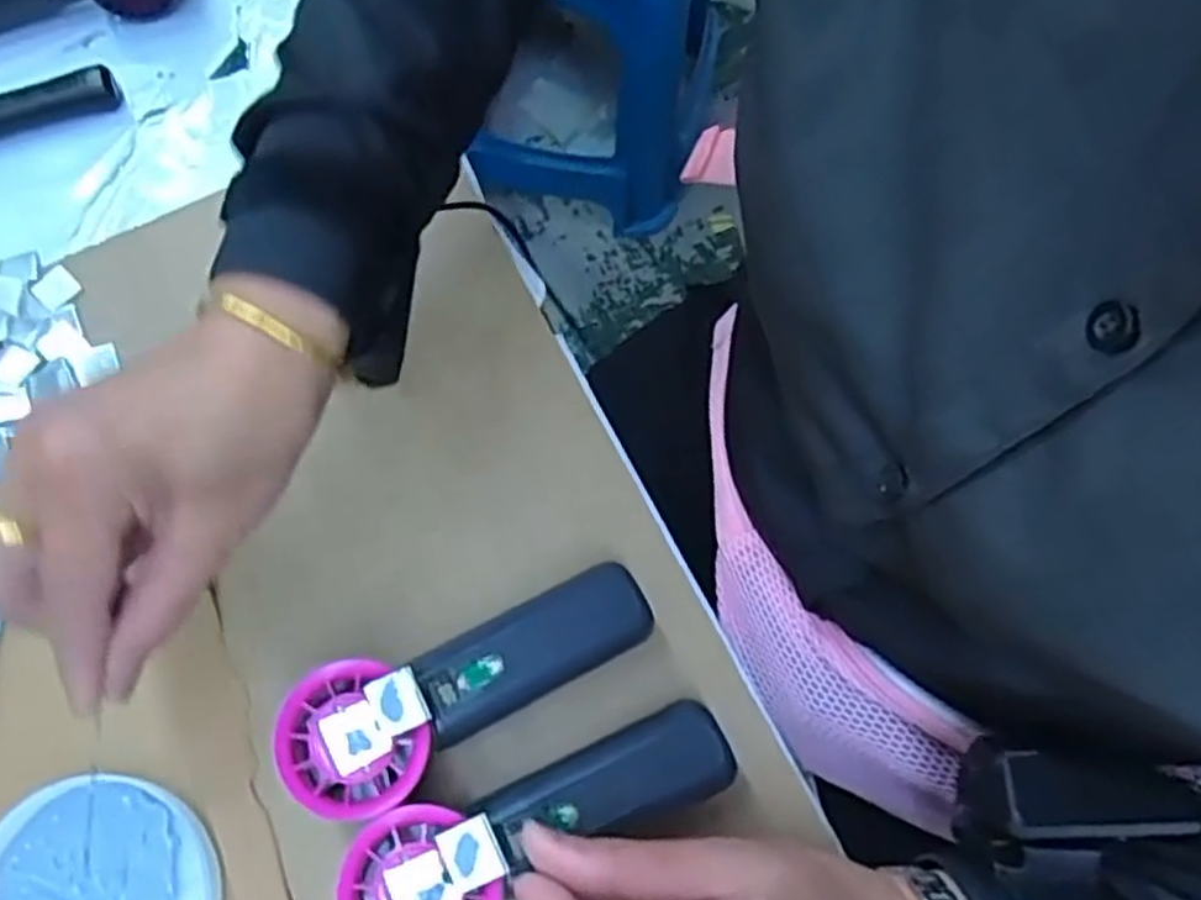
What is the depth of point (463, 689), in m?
0.326
